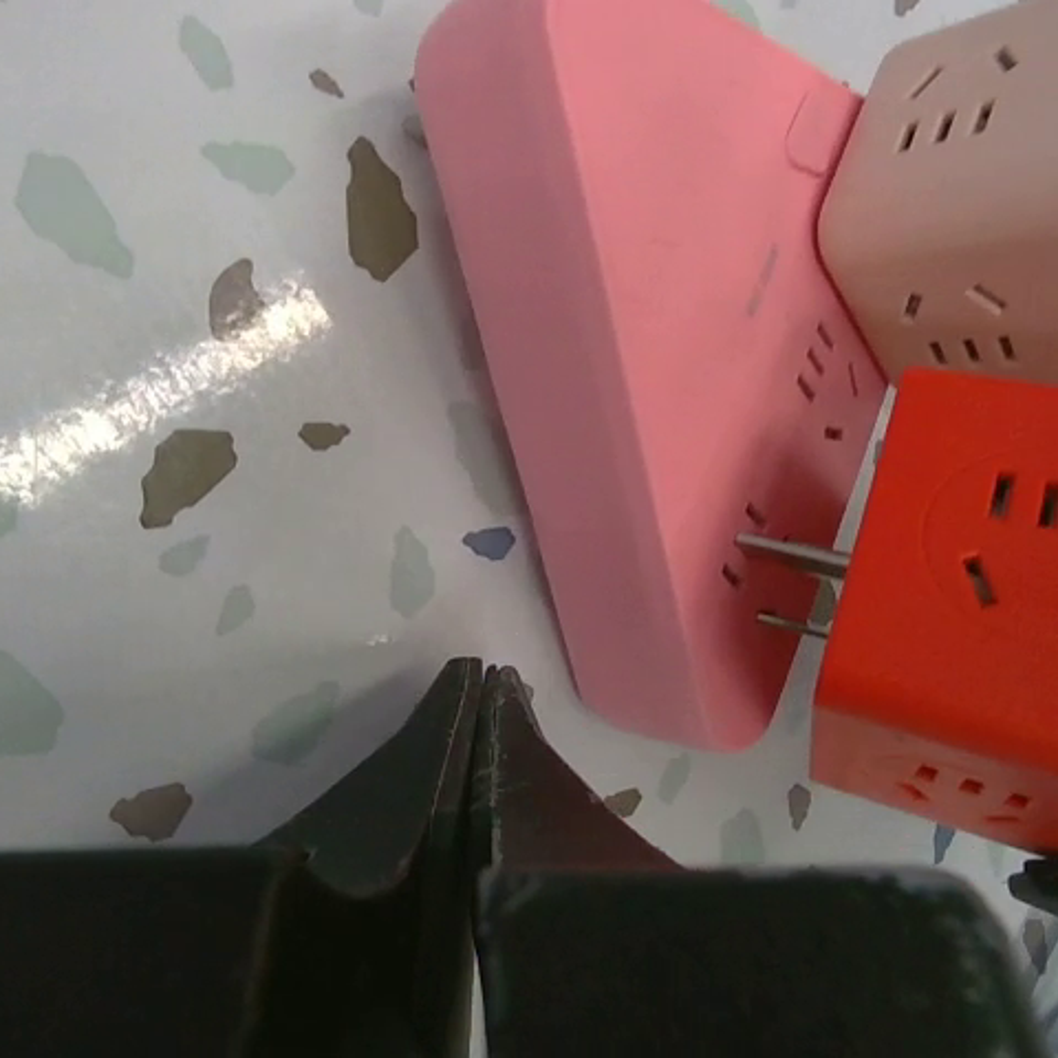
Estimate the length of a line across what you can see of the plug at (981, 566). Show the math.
True size ~ 7.3 cm
Edges: (981, 378), (981, 834)
Apparent size = 834 - 378 = 456 px
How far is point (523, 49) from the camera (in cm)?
11.7
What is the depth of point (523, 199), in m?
0.128
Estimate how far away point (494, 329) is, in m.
0.142
